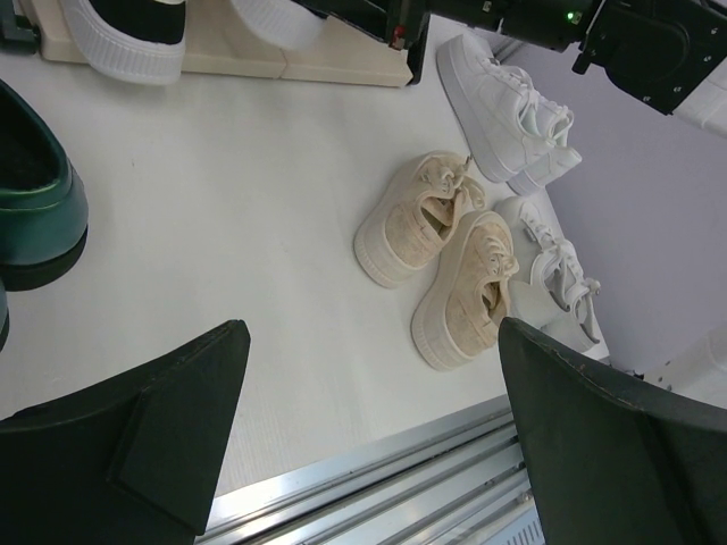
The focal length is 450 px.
1. Which way should the gripper drift, left or right, to steer clear of the glossy green shoe @ [43, 207]?
Right
2. Suppose the picture is mirrored top-to-bottom. Is the beige sneaker @ [429, 193] then to the left or right of the glossy green shoe @ [43, 207]?
Right
3. If the gripper moved a little to the left in this view, would it get closer to the beige sneaker @ [429, 193]?
No
4. Would the glossy green shoe @ [43, 207] need a longer hook than the beige sneaker @ [429, 193] to pull it in to the camera?
No
